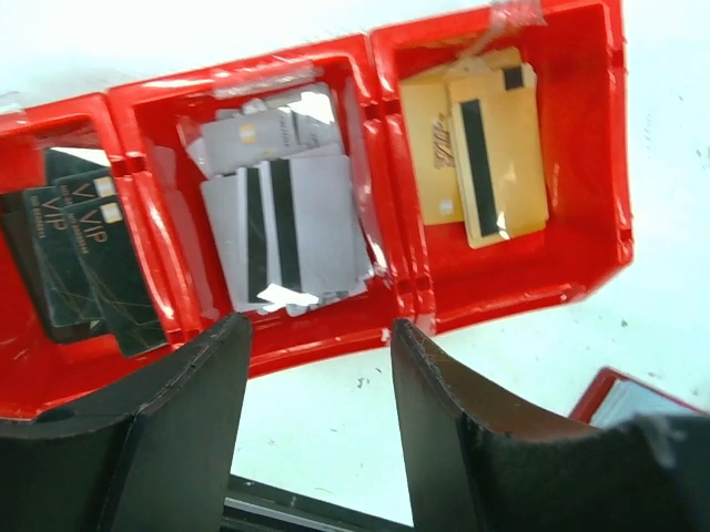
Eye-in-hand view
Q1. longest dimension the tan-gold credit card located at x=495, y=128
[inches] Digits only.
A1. 4.1

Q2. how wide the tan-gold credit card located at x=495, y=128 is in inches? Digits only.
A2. 2.2

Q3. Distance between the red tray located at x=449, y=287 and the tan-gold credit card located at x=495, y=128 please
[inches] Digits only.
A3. 4.1

